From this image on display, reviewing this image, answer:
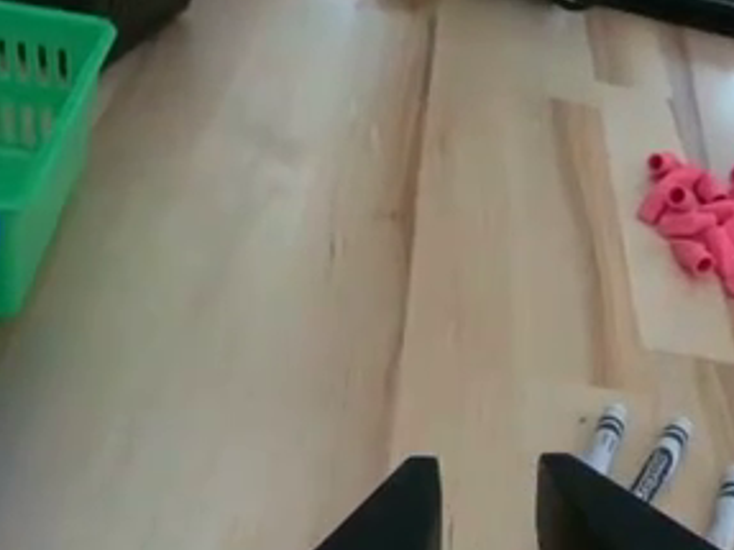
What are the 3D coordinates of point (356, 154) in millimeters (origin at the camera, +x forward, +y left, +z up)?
(376, 4, 53)

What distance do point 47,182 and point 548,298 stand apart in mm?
185

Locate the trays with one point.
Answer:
(47, 129)

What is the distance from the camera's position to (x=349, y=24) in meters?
0.464

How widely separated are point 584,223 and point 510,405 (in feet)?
0.387

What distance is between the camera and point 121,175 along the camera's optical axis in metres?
0.337

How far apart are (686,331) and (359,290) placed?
0.436 feet

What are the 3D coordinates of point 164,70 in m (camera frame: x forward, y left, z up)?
(0.400, 0.093, 0.094)

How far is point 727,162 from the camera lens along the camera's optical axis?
426mm

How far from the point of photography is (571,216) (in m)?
0.369

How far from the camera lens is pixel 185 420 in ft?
0.840

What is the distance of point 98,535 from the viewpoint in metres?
0.223

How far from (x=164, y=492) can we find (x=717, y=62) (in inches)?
17.27

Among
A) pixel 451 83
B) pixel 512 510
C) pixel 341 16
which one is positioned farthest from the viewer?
pixel 341 16

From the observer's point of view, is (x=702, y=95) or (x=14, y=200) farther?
(x=702, y=95)

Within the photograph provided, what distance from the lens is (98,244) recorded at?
0.307m

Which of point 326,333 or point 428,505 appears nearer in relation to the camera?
point 428,505

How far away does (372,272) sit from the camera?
32.0 cm
